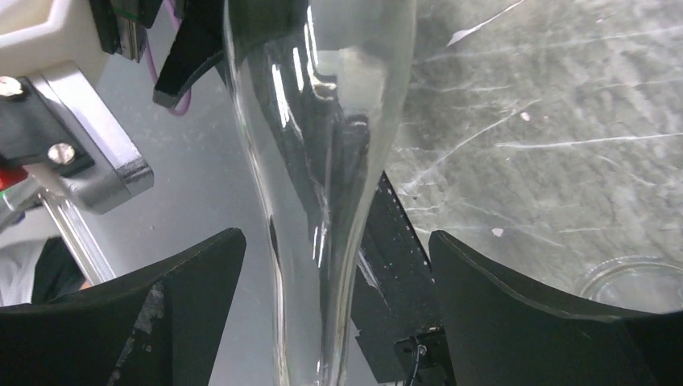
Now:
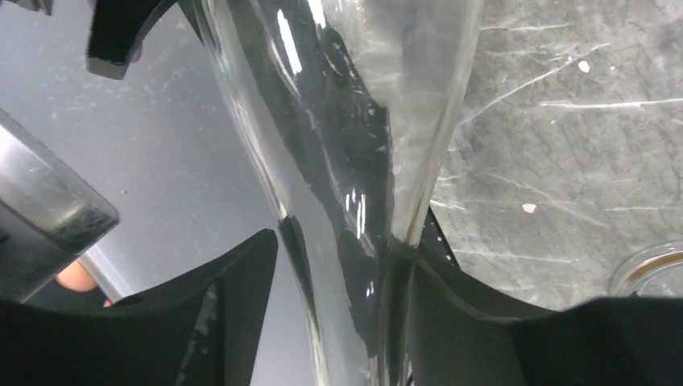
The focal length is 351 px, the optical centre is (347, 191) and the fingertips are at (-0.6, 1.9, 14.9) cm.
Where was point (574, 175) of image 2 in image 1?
[530, 202]
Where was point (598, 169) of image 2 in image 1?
[548, 196]
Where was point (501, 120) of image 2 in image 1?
[468, 158]
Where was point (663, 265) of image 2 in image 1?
[612, 278]
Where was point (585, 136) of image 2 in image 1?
[534, 169]
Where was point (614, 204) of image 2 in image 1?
[566, 226]
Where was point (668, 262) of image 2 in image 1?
[614, 272]
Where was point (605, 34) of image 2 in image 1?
[536, 92]
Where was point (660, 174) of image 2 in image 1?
[596, 200]
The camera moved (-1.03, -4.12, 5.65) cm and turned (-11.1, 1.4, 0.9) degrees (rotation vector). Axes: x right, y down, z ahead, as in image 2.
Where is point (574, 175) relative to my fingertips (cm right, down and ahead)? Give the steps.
In image 1: (530, 202)
Lens distortion: small
Without the rotation = (530, 202) rotated by (11.1, -1.4, -0.9) degrees = (521, 131)
Shift in x = 521 - 574 = -53 px
Pixels from centre = 521 - 347 = 174 px
Depth = (focal length * move right - pixels from centre * move ahead) / shift = (351 * (-1.03) - 174 * 5.65) / (-53) = (-361.53 - 983.1) / (-53) = -1344.63 / (-53) = 25.4 cm
Right of the camera: about 16.7 cm
Down from the camera: about -1.2 cm
From the fingertips = (right, down, depth) - fingertips = (16.7, -1.2, 25.4) - (-0.6, 1.9, 14.9) = (17.3, -3.1, 10.5) cm
Would closing now pinch that exact spot? no
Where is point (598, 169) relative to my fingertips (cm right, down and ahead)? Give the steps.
In image 1: (548, 196)
Lens distortion: small
Without the rotation = (548, 196) rotated by (11.1, -1.4, -0.9) degrees = (540, 125)
Shift in x = 540 - 598 = -58 px
Pixels from centre = 540 - 347 = 193 px
Depth = (focal length * move right - pixels from centre * move ahead) / shift = (351 * (-1.03) - 193 * 5.65) / (-58) = (-361.53 - 1090.45) / (-58) = -1451.98 / (-58) = 25.0 cm
Right of the camera: about 18.1 cm
Down from the camera: about -1.6 cm
From the fingertips = (right, down, depth) - fingertips = (18.1, -1.6, 25.0) - (-0.6, 1.9, 14.9) = (18.7, -3.5, 10.1) cm
Would closing now pinch that exact spot? no
